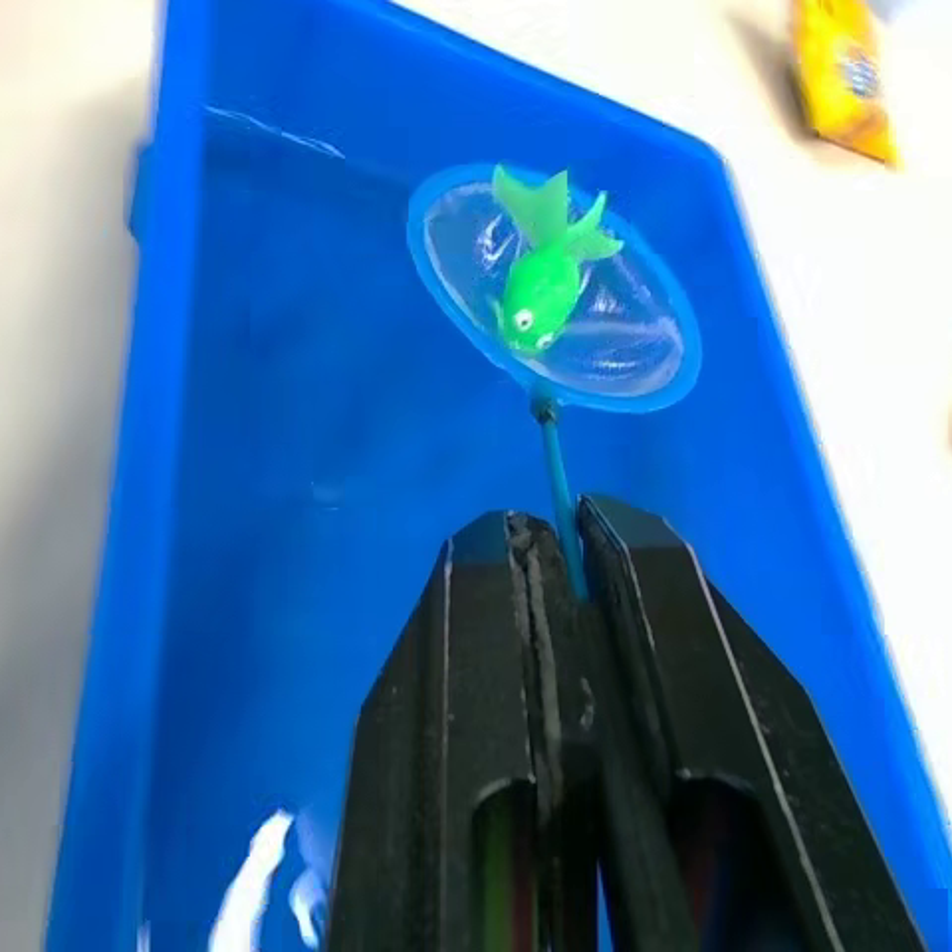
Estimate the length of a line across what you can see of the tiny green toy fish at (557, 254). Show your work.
Physical span ≈ 3.9 cm
Opposite edges: (557, 175), (557, 338)
Apparent span = 338 − 175 = 163 px
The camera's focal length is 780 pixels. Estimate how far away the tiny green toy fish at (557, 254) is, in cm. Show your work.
Depth = focal length × physical span / apparent span = 780 × 3.9 / 163 = 18.7 cm
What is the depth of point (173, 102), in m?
0.161
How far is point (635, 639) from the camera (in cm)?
6.5
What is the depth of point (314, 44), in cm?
21.6
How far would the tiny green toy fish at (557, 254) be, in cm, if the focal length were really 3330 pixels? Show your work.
Depth = focal length × physical span / apparent span = 3330 × 3.9 / 163 = 79.7 cm
